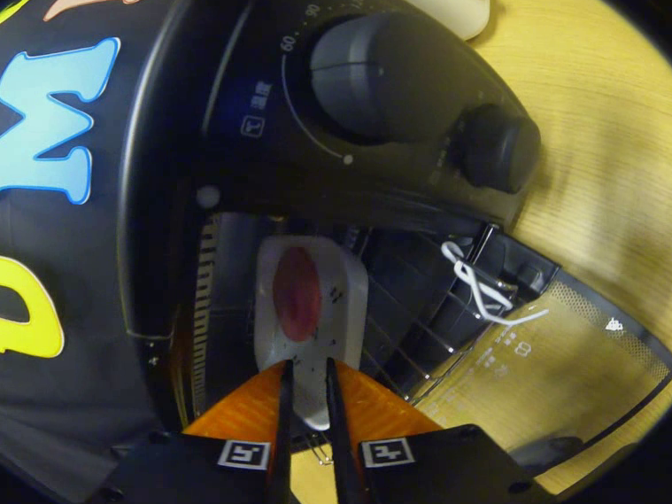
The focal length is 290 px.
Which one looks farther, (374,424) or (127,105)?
(127,105)

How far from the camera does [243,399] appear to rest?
3.83 inches

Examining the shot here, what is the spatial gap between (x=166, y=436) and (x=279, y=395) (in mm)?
54

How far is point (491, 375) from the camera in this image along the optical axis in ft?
0.522

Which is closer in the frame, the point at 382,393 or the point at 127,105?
the point at 382,393

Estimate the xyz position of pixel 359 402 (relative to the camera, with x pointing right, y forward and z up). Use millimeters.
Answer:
(10, 99, -69)

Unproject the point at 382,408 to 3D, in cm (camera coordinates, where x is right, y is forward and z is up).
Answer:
(1.9, 9.3, -6.9)

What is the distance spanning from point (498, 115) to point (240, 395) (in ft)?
0.525

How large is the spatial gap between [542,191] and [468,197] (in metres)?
0.094

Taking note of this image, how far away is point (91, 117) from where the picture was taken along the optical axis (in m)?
0.279

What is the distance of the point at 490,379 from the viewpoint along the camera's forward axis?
0.159 m

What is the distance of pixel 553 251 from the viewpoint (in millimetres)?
138

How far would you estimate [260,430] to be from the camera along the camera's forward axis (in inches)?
2.99

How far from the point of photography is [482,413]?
155mm

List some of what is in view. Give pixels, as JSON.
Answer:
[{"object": "white tray", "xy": [349, 293]}, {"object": "wooden table", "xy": [623, 143]}, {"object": "black toaster oven", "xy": [234, 98]}, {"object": "wire rack", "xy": [411, 329]}]

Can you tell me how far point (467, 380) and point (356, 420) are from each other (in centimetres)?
13.3

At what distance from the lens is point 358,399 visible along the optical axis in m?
0.101
